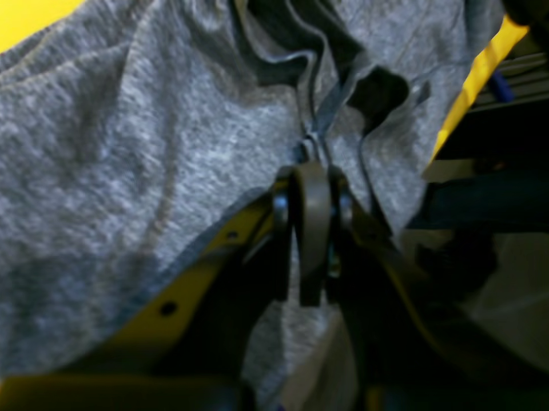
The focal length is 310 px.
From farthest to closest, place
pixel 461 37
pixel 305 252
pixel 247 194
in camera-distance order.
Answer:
pixel 461 37 → pixel 247 194 → pixel 305 252

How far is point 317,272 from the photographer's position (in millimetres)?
100

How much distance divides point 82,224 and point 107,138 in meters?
0.031

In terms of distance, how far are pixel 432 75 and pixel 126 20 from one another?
0.190m

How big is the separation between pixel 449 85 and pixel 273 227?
0.204 meters

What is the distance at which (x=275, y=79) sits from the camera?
152 millimetres

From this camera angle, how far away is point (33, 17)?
113 millimetres

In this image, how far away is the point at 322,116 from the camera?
161 millimetres

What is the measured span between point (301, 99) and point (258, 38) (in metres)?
0.034

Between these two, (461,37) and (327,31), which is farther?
(461,37)

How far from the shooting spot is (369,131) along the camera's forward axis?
17.5cm

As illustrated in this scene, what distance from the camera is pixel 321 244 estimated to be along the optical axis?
0.096 meters

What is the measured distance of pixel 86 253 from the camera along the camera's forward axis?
11.2 centimetres

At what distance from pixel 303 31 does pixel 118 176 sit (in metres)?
0.104

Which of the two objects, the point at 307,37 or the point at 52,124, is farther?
the point at 307,37

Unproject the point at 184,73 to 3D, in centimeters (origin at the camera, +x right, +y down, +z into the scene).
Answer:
(-3.6, -5.3, 13.1)

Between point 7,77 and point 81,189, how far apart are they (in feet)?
0.126

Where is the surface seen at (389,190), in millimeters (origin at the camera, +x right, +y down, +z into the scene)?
(68, -9, 178)

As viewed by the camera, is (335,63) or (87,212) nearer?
(87,212)

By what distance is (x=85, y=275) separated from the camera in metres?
0.111

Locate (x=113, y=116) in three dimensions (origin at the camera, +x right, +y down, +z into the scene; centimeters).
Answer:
(-5.6, -3.2, 11.7)

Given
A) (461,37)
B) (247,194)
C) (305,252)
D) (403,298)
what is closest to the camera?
(403,298)

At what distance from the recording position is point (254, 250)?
8.4 cm
